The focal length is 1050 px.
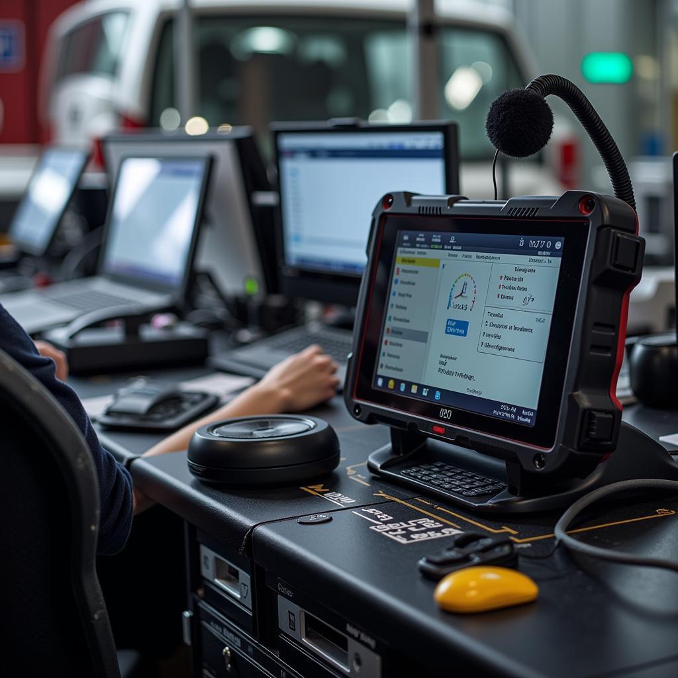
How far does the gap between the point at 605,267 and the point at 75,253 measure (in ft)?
8.21

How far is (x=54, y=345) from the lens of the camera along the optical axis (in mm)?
2025

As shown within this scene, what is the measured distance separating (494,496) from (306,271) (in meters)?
1.03

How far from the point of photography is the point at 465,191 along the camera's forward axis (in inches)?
161

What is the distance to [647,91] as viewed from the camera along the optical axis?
7.12m

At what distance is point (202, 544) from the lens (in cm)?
123

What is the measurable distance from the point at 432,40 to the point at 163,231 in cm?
69

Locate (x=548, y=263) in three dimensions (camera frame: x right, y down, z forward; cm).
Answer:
(20, -7, 100)

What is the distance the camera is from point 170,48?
3.97 meters

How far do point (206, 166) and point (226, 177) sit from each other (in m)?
0.19

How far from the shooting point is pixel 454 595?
792 mm

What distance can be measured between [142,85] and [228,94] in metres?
0.39

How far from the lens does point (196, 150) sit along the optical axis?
89.7 inches

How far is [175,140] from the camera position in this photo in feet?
7.59

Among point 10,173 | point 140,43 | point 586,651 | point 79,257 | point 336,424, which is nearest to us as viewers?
point 586,651

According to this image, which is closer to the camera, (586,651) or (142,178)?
(586,651)

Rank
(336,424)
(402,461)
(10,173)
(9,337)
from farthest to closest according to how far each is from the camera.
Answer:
(10,173) > (336,424) > (402,461) > (9,337)

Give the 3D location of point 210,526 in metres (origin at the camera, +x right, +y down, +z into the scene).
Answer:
(-0.13, 0.19, 1.08)

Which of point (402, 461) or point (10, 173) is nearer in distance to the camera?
point (402, 461)

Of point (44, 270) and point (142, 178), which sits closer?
point (142, 178)

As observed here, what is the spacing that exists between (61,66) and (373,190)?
3.58 m

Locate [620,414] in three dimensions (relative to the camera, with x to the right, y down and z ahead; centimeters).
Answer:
(26, 7, 96)

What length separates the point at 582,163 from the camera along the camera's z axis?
670cm
